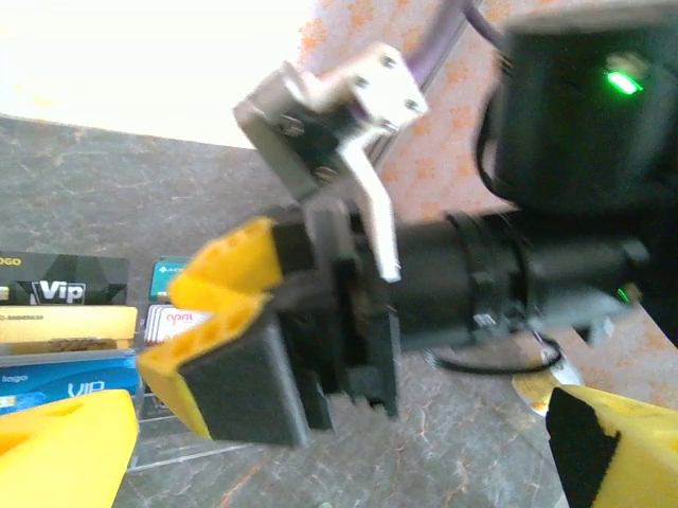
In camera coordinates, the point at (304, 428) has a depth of 15 cm.
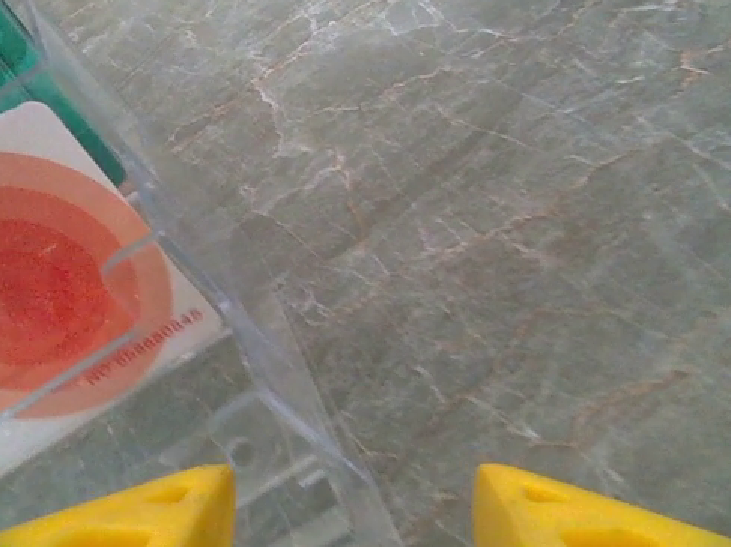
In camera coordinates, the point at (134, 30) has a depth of 27 cm.
